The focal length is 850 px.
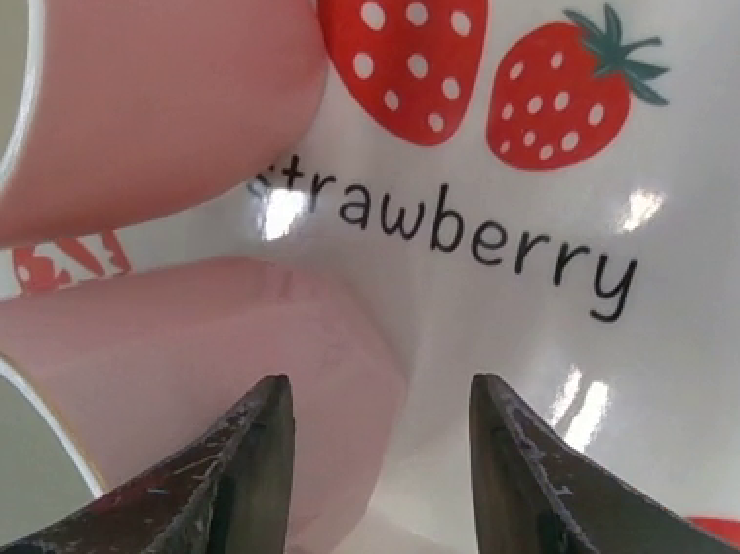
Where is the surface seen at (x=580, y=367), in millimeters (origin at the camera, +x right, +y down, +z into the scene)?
(51, 22, 202)

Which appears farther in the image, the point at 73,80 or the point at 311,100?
the point at 311,100

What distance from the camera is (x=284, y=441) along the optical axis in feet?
0.43

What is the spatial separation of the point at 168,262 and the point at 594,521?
193 mm

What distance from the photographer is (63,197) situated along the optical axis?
14.8 centimetres

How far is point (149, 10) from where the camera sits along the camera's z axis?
14.9 cm

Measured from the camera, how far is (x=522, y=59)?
196 millimetres

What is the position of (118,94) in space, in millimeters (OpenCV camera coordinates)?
(-43, -31, 145)

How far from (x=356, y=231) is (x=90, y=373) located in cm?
9.9

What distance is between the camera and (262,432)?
0.374ft

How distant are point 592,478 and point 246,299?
11.0 cm

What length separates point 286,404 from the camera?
0.423ft

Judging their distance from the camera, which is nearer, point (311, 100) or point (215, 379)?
point (215, 379)

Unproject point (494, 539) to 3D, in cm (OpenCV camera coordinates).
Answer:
(1.7, 3.5, 11.1)

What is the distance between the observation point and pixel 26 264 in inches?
11.13

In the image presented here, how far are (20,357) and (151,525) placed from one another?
0.205 ft

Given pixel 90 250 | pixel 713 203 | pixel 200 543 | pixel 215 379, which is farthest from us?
pixel 90 250

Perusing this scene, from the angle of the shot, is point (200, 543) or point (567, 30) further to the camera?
point (567, 30)

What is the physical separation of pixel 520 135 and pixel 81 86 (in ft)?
0.34

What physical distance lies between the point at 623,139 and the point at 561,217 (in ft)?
0.07

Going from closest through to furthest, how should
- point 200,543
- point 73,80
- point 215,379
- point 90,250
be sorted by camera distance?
point 200,543 → point 73,80 → point 215,379 → point 90,250

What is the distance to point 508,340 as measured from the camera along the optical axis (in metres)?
0.21

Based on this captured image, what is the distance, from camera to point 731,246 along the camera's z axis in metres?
0.18
